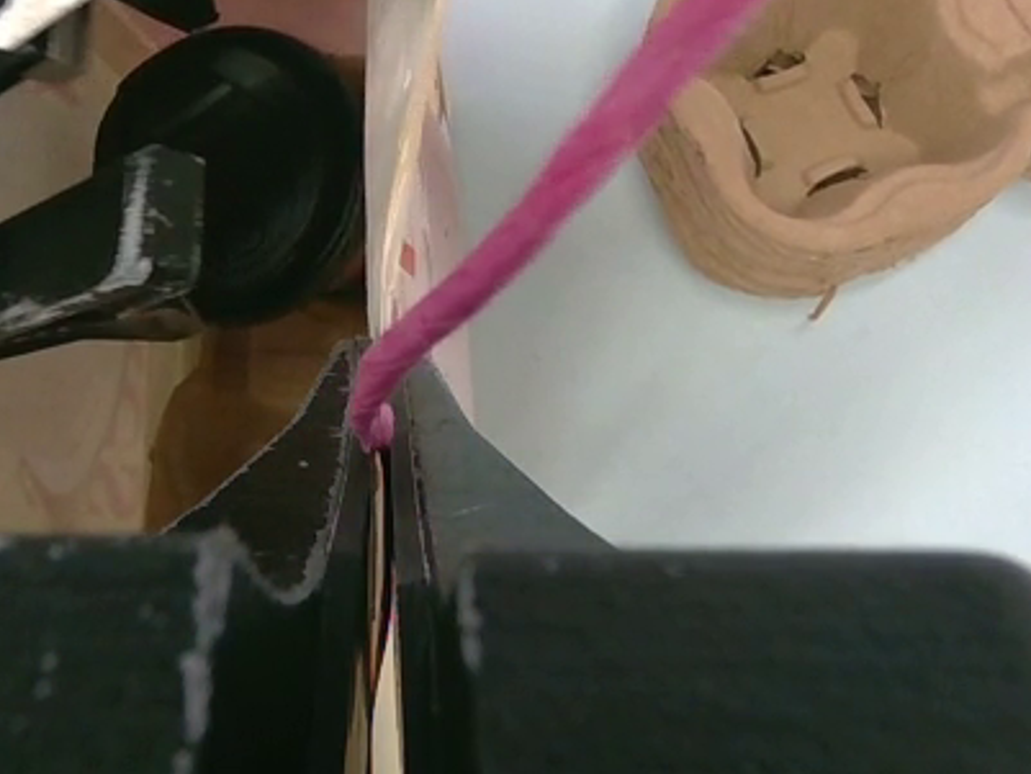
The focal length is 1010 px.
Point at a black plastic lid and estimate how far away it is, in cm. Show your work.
Pixel: (240, 96)
Opposite edges: (172, 47), (330, 284)
Apparent size = sqrt((330 - 172)^2 + (284 - 47)^2) = 285 px
Actual size: about 8.3 cm
Distance = focal length * actual size / apparent size = 1010 * 8.3 / 285 = 29.4 cm
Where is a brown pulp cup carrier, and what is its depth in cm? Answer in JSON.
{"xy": [926, 65], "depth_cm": 31.7}
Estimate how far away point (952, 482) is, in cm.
35.2
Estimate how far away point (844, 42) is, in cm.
34.4
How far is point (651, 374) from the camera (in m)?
0.37
